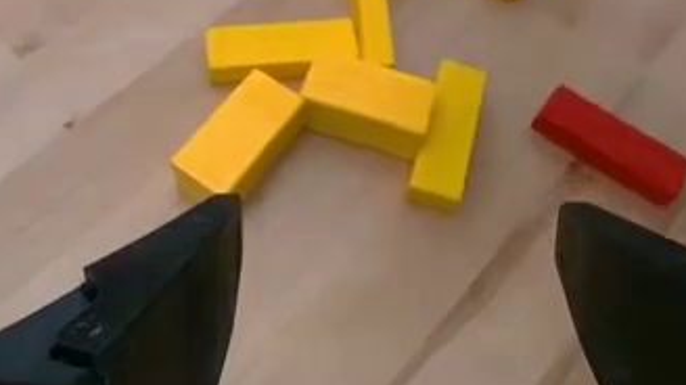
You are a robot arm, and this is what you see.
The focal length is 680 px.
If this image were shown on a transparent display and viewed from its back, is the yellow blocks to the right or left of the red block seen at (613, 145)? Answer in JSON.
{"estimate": "right"}
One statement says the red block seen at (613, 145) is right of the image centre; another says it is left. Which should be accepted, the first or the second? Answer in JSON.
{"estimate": "the first"}
